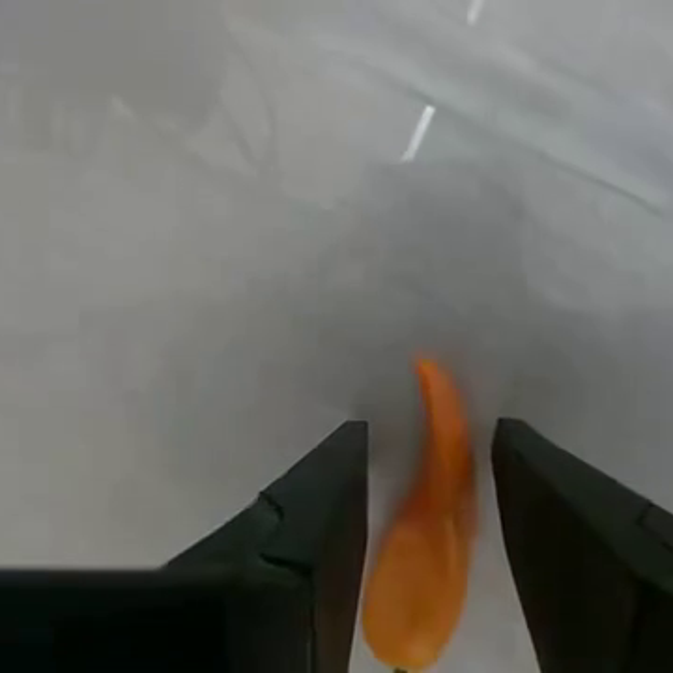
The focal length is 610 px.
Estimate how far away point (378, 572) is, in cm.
11.1
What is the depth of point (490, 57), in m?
0.097
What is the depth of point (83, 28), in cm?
10.1
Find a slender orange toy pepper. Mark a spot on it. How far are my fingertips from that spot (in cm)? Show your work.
Where the fingertips would meet: at (441, 444), depth ≈ 10.9 cm
Slender orange toy pepper: at (417, 587), depth ≈ 11.0 cm
Forward = object depth − fingertip depth = 11.0 − 10.9 = 0.1 cm
Right of the fingertips ≈ -0.4 cm
Down from the fingertips ≈ 2.7 cm
Distance = √(forward² + right² + down²) = √(0.1² + (-0.4)² + 2.7²) = 2.7 cm
